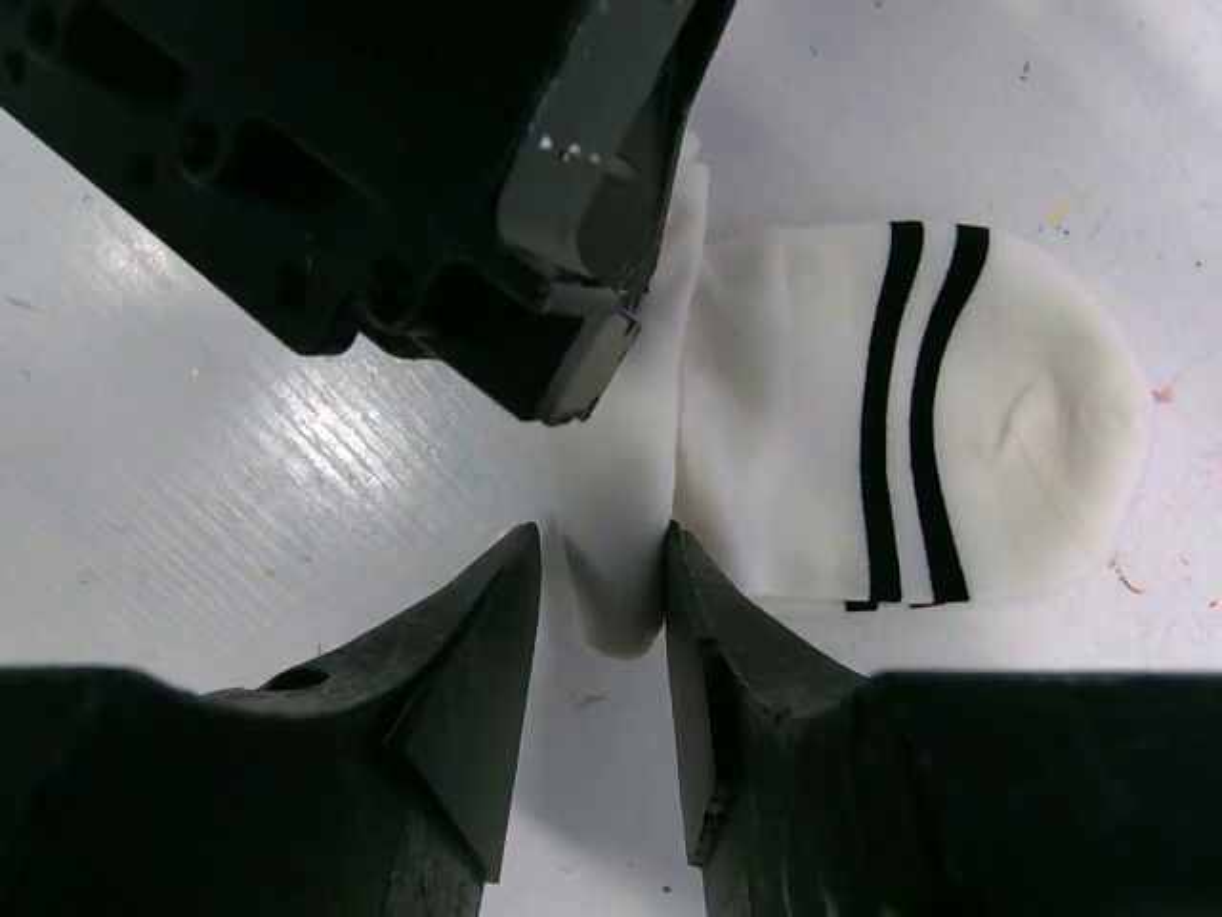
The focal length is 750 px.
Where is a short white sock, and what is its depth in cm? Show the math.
Position in the image: (913, 419)
Endpoints: (680, 413), (1148, 413)
Size in pixels = 1148 - 680 = 468 px
Real size ≈ 10.2 cm
Depth = focal length · real size / size in pixels = 750 · 10.2 / 468 = 16.3 cm
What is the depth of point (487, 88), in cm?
4.5
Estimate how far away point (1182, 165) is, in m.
0.164
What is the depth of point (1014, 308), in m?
0.160
